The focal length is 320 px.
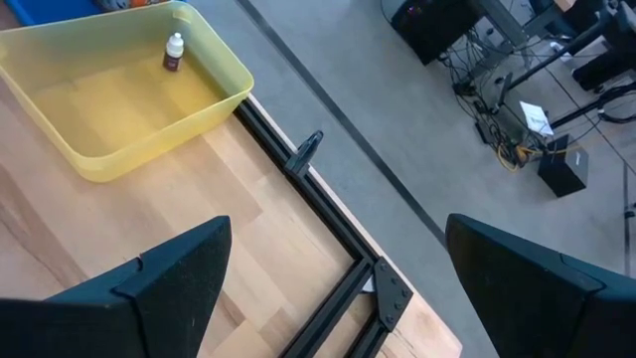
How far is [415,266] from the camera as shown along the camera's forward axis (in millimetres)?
1537

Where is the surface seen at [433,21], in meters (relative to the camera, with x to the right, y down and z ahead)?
(0.835, -1.094, 2.256)

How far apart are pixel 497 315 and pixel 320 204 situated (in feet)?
0.990

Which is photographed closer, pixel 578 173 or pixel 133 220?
pixel 133 220

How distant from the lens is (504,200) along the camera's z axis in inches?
84.42

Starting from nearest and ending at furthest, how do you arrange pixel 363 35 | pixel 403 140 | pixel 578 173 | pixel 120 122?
pixel 120 122 → pixel 403 140 → pixel 363 35 → pixel 578 173

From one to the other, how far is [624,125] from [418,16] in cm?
272.3

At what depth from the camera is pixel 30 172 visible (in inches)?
10.51

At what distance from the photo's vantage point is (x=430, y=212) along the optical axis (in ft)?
5.758

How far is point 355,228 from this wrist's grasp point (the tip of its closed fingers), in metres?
0.286

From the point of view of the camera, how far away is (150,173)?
315 mm

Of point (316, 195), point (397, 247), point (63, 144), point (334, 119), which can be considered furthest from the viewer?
point (334, 119)

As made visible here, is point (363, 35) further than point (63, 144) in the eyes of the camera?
Yes

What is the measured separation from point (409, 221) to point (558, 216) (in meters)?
1.541

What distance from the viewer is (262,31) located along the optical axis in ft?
5.751

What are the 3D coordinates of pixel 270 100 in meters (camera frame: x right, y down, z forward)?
(-0.214, -0.366, 1.557)

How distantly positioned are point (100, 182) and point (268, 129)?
0.183m

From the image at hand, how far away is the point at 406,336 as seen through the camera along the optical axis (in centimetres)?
37.2

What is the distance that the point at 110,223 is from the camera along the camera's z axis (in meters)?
0.280

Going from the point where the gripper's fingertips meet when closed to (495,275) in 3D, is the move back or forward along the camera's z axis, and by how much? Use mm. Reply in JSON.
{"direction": "back", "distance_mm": 26}

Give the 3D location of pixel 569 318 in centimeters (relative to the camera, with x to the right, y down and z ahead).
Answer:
(5.0, 2.8, 6.2)

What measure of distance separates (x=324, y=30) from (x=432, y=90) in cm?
90.0

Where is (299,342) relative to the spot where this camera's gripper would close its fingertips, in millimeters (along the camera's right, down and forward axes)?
(-25, 137, 193)

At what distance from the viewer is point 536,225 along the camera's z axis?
2197mm

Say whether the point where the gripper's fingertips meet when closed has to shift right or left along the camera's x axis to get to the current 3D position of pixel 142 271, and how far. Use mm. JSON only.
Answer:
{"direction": "left", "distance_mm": 46}

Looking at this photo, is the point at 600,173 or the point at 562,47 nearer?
the point at 562,47

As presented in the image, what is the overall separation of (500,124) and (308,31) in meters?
1.735
